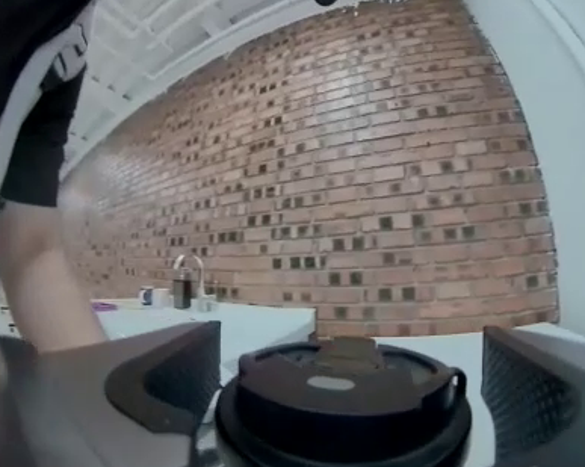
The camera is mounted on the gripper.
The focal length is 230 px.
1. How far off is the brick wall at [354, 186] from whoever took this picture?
Close to 79.6 cm.
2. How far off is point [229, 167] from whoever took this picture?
Close to 112.9 cm.
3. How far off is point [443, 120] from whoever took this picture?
Close to 65.4 cm.
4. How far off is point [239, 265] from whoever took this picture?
Close to 100.6 cm.
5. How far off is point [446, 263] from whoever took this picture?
Close to 61.1 cm.
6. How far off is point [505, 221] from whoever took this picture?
Close to 52.5 cm.
